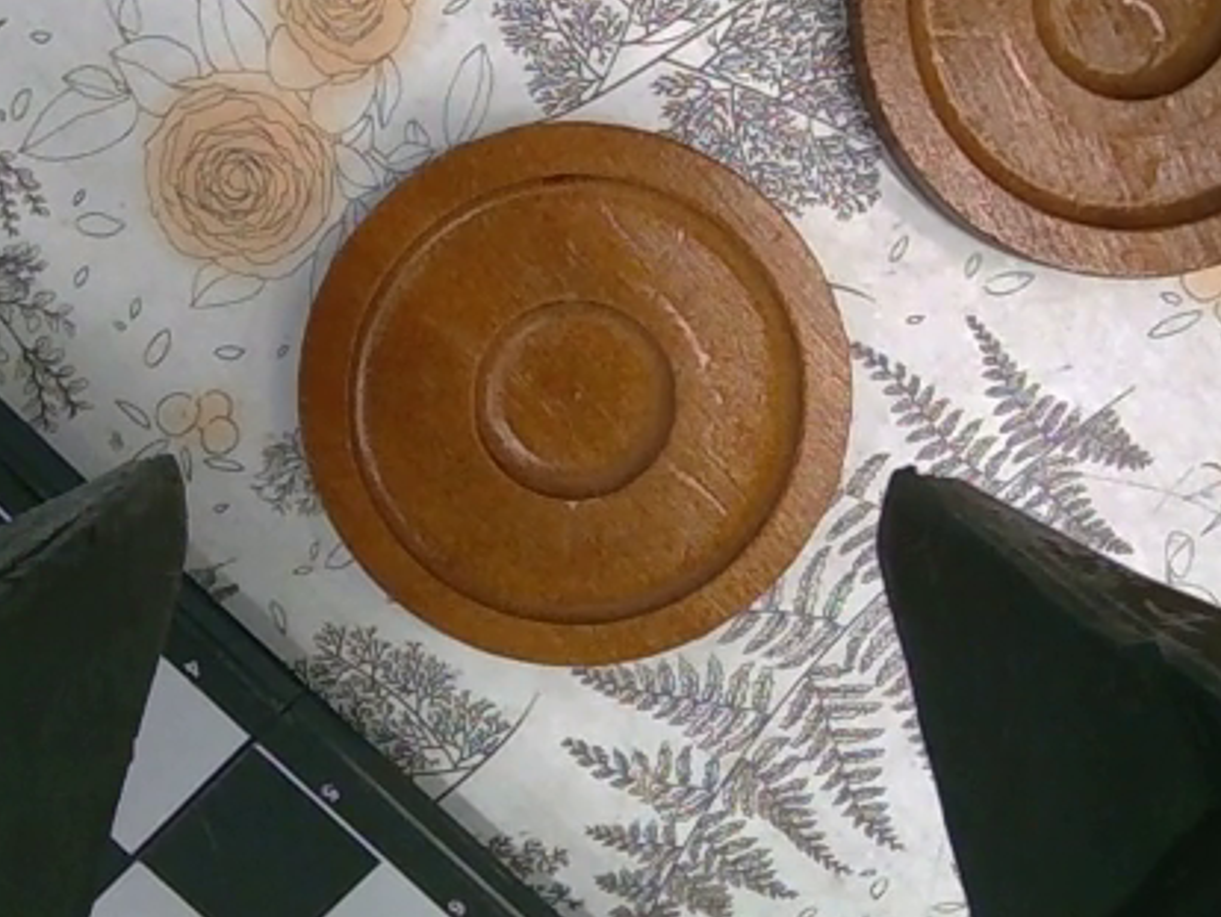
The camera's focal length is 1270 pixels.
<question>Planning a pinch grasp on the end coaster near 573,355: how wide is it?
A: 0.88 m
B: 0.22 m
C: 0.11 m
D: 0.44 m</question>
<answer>C</answer>
